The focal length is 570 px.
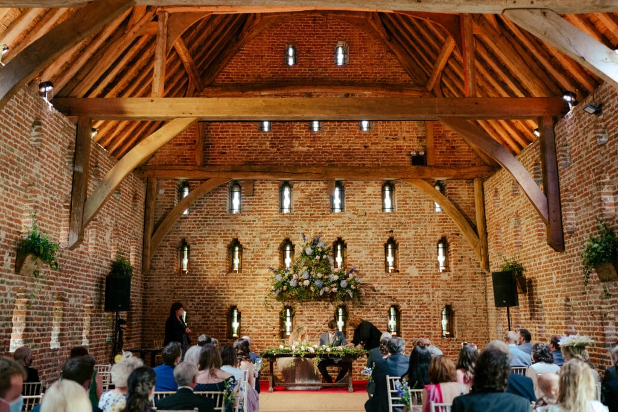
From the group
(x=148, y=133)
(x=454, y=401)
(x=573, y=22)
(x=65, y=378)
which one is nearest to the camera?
(x=454, y=401)

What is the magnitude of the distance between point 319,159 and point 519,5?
798 cm

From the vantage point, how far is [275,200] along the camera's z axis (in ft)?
44.5

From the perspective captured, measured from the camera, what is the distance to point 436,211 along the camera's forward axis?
13477 mm

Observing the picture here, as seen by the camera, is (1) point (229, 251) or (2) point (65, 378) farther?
(1) point (229, 251)

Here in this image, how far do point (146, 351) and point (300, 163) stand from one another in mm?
5459

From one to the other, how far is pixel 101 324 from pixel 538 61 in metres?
8.94

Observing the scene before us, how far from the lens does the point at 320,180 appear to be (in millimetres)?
13617

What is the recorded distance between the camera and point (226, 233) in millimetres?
13422

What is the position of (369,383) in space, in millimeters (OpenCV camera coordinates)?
(735, 2179, 6926)

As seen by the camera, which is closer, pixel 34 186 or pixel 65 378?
pixel 65 378

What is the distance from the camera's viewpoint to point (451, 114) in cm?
887

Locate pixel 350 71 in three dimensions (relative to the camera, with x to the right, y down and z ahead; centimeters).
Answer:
(101, -329, 1382)

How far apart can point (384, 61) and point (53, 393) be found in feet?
40.1

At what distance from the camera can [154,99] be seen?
877 centimetres

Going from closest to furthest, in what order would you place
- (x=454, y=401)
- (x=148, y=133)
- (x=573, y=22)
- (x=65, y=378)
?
(x=454, y=401), (x=65, y=378), (x=573, y=22), (x=148, y=133)

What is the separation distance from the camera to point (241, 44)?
45.0ft

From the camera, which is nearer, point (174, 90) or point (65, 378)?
point (65, 378)

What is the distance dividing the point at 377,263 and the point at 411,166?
2.40m

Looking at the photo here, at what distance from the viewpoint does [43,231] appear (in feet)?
27.2

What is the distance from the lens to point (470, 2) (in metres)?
5.84

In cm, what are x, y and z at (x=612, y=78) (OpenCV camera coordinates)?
(317, -134, 592)

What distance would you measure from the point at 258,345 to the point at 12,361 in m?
9.93
